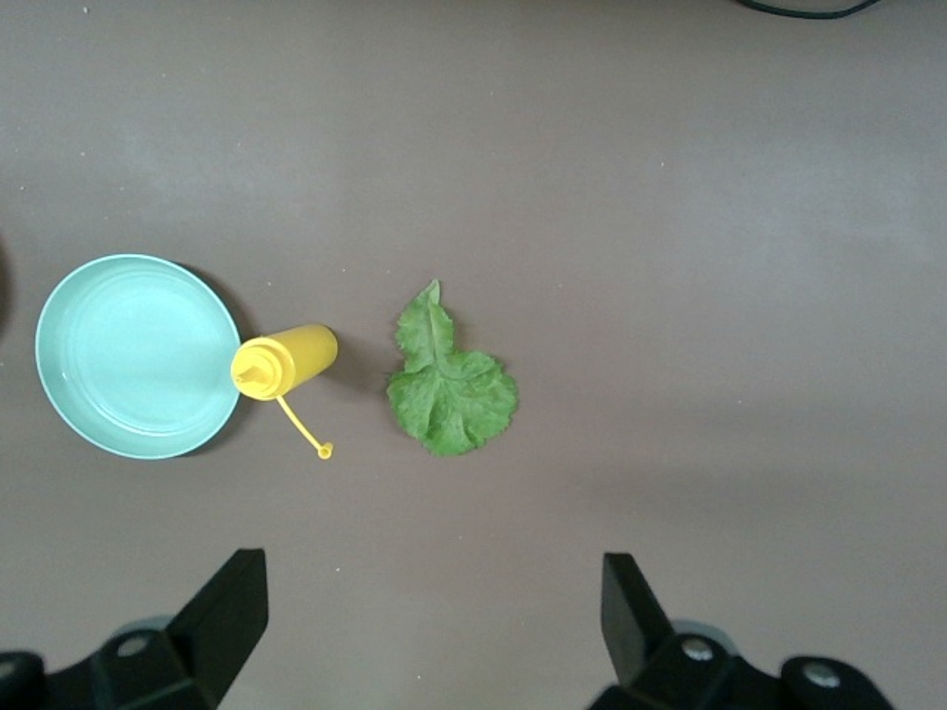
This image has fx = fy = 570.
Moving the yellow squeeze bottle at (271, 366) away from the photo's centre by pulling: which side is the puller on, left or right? Left
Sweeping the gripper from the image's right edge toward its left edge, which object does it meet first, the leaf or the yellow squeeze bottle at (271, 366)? The leaf
